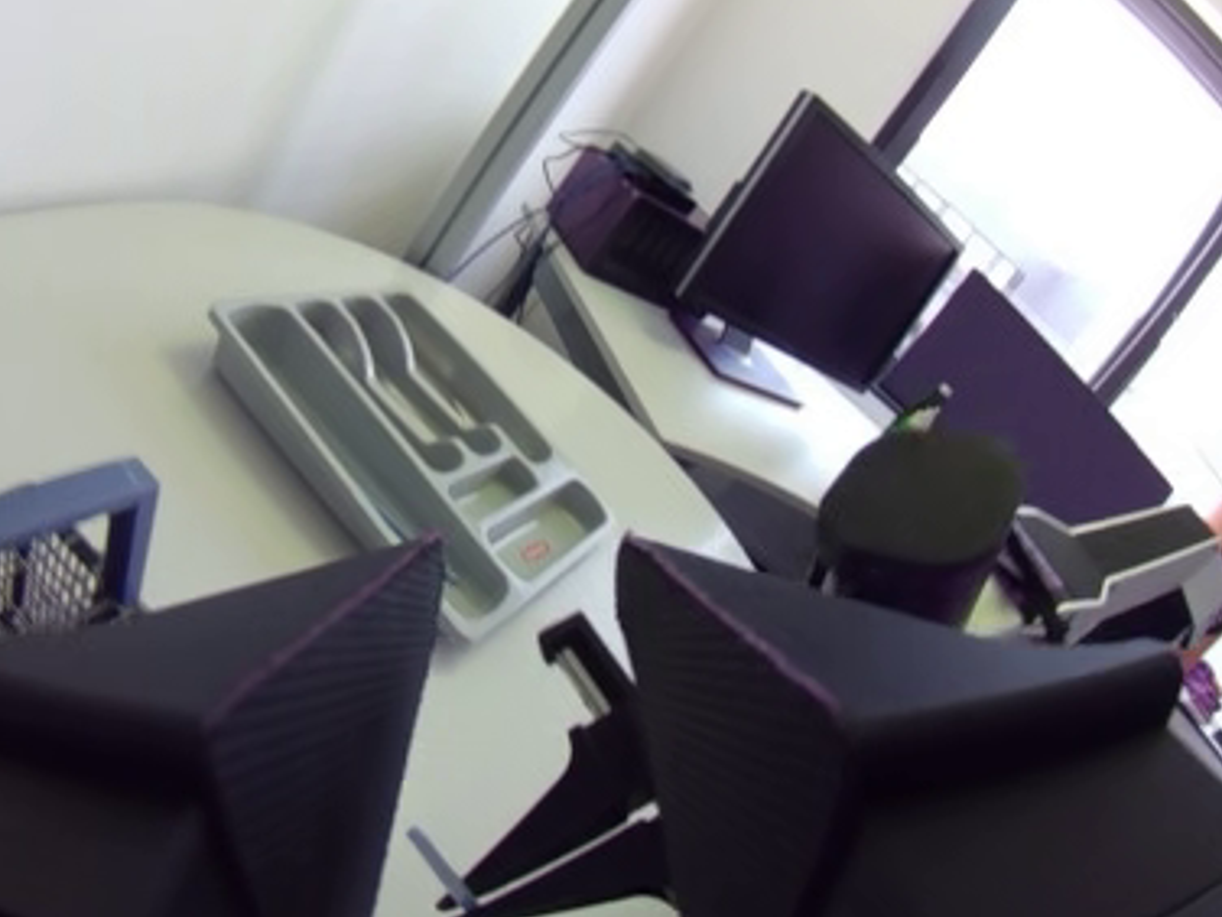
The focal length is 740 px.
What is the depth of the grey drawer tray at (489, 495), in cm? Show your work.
Physical span ~ 35.4 cm
Edges: (281, 300), (540, 588)
Span in pixels = sqrt((540 - 281)**2 + (588 - 300)**2) = 387 px
Distance from the camera = focal length * physical span / span in pixels = 740 * 35.4 / 387 = 67.7 cm
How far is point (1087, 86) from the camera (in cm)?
173.0
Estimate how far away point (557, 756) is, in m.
0.501
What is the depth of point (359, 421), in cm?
63.1
